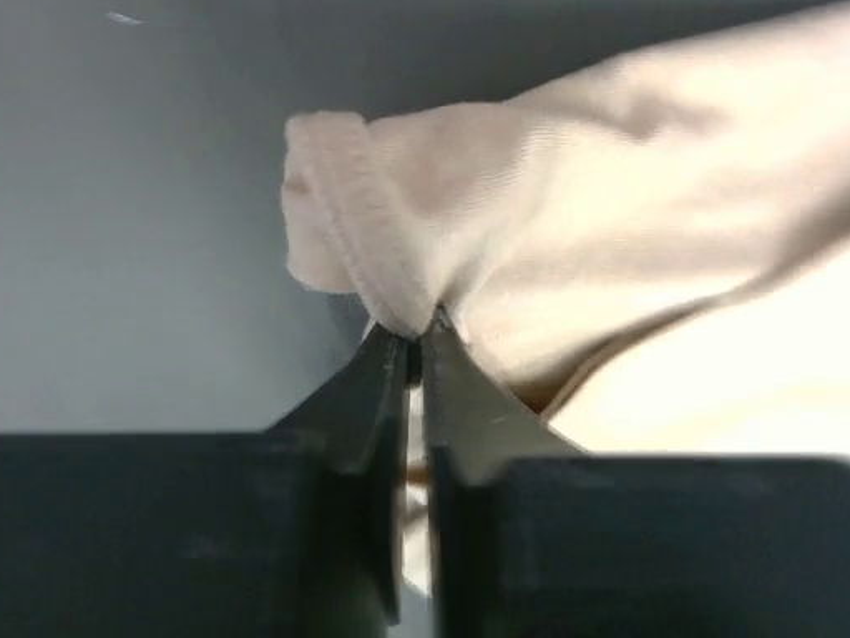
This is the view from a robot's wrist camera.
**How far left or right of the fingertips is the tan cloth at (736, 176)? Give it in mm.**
Right 80 mm.

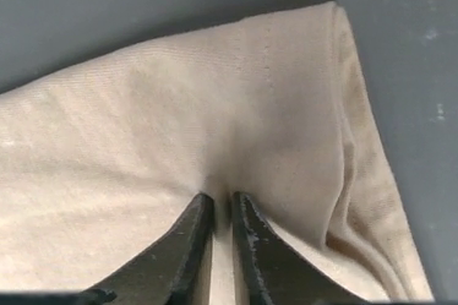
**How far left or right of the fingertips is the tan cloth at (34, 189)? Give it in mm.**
Left 60 mm.

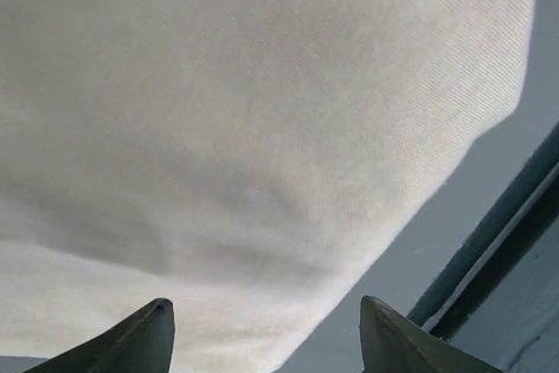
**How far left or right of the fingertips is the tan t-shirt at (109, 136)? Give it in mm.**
Left 52 mm.

